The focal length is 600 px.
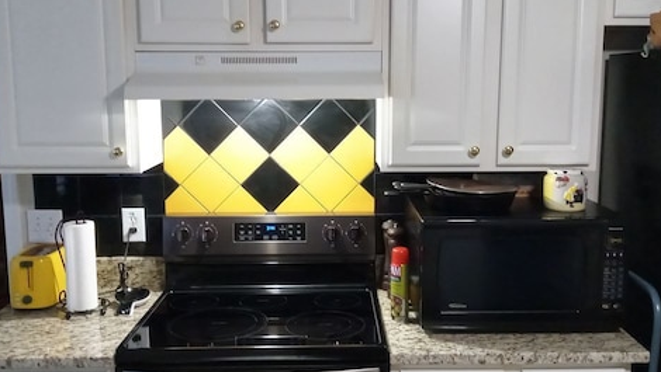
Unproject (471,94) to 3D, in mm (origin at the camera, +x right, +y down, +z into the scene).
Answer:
(422, -273, 1768)

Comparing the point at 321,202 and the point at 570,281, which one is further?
the point at 321,202

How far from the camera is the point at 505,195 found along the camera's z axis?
1785mm

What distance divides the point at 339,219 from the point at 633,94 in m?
1.03

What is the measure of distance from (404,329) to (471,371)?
24cm

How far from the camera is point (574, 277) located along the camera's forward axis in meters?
1.73

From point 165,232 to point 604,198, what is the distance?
1.54 meters

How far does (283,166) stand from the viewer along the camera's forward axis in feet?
7.01

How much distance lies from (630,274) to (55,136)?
6.00 feet

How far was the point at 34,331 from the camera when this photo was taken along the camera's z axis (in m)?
1.80

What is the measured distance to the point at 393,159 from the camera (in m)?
1.80

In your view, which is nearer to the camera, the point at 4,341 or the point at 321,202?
the point at 4,341

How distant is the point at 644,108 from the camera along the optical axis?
179cm

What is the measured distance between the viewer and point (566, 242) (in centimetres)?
172

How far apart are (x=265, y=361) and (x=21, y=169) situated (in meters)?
0.94

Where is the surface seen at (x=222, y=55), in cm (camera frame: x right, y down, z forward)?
(-31, -38, 175)

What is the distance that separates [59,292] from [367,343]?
1.04 m

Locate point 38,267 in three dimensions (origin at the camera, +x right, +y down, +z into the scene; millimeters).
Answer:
(-934, 261, 1941)

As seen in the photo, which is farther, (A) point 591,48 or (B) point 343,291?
(B) point 343,291

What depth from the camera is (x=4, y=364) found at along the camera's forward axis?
162cm

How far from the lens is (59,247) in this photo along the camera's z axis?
205cm
